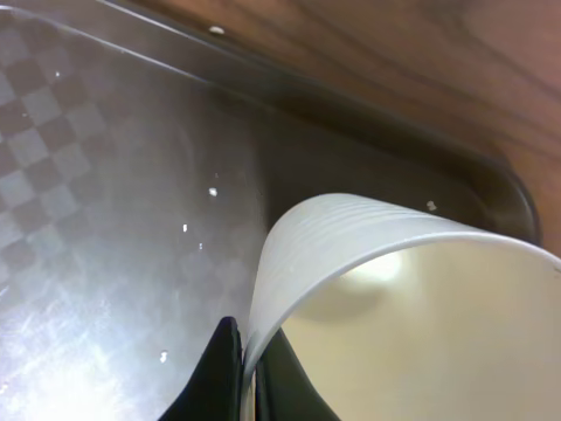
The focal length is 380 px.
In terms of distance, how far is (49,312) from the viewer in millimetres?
153

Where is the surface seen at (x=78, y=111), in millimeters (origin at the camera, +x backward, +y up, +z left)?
(-146, 40, 82)

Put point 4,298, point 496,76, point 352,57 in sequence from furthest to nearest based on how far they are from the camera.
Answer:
point 496,76, point 352,57, point 4,298

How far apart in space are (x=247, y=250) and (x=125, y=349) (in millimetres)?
70

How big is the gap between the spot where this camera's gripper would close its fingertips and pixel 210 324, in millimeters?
84

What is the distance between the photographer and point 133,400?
168mm

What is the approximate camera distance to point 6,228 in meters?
0.14

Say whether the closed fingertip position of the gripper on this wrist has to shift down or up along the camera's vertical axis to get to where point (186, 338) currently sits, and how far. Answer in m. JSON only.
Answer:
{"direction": "down", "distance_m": 0.025}

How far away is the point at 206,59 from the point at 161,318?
4.53 inches

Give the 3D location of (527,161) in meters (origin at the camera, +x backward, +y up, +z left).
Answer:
(-0.214, 0.026, -0.130)

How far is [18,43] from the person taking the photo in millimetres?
136

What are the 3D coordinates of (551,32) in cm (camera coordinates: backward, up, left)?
(-20.8, 9.1, -13.7)

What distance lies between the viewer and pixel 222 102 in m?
0.16

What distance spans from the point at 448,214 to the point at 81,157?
0.18 metres

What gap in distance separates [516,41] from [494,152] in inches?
2.20

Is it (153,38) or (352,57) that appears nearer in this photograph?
(153,38)

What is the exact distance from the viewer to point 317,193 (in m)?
0.18

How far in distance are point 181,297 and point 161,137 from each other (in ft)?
0.23

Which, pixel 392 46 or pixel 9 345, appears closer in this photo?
pixel 9 345

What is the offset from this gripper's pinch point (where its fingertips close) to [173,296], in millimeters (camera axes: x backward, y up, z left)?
(-72, -4, 38)

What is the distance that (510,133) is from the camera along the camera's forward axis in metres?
0.21

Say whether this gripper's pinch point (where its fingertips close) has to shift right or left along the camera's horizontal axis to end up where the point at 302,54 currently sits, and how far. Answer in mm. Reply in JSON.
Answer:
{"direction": "right", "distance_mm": 20}

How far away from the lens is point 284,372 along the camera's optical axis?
0.215ft

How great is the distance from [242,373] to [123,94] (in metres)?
0.12

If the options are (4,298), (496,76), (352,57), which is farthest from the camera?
(496,76)

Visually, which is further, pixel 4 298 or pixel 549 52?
pixel 549 52

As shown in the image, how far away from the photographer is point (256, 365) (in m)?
0.07
